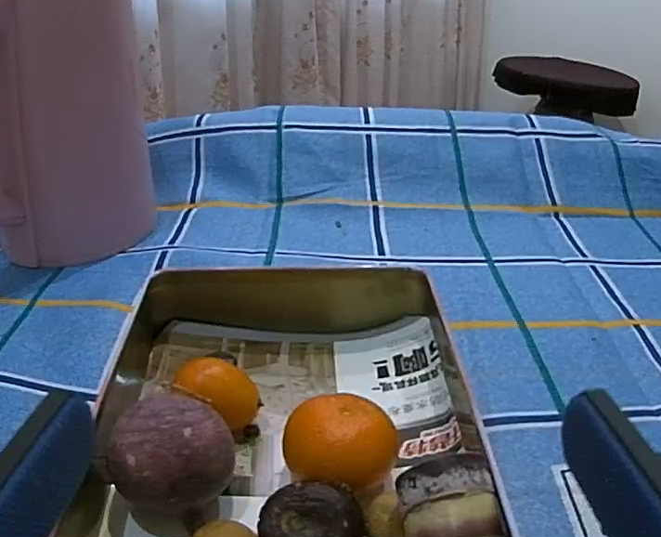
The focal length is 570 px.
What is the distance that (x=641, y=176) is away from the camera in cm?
46.6

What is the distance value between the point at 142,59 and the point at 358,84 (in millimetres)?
850

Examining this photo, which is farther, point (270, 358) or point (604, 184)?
point (604, 184)

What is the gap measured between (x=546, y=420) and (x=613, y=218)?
10.47 inches

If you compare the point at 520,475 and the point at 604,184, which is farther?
the point at 604,184

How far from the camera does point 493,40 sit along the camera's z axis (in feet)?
8.130

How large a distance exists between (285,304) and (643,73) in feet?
8.368

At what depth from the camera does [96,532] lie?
0.647 ft

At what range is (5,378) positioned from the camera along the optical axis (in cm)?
27.4

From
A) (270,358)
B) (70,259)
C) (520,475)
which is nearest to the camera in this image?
(520,475)

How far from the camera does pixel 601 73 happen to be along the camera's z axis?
206.6cm

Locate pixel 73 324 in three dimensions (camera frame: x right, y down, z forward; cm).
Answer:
(-15.7, 3.6, 32.3)

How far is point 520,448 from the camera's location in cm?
24.8

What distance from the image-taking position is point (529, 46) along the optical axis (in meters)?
2.421

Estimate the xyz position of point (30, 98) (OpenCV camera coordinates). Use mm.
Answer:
(-202, -111, 330)

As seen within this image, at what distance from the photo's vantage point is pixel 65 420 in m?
0.092

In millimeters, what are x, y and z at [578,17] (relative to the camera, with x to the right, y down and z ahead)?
(1153, -1140, 2253)

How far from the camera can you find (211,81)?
128.2 cm

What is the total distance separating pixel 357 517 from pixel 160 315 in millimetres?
168

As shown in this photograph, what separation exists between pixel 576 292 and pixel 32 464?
354 mm

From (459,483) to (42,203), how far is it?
33.1 cm

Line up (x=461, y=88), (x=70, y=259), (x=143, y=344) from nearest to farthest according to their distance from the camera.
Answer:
(x=143, y=344), (x=70, y=259), (x=461, y=88)

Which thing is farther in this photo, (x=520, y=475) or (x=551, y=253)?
(x=551, y=253)
